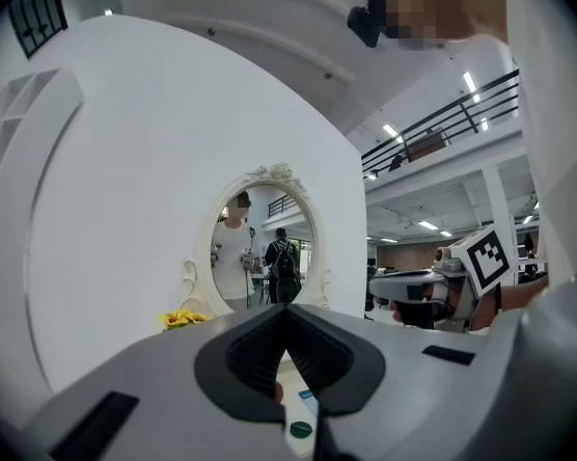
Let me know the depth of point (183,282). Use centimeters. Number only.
44.3

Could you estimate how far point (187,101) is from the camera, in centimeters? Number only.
51.6

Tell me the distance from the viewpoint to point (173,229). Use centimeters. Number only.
44.9

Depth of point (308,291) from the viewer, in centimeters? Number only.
67.5

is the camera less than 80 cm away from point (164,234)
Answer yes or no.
yes

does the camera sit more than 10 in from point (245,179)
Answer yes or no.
yes

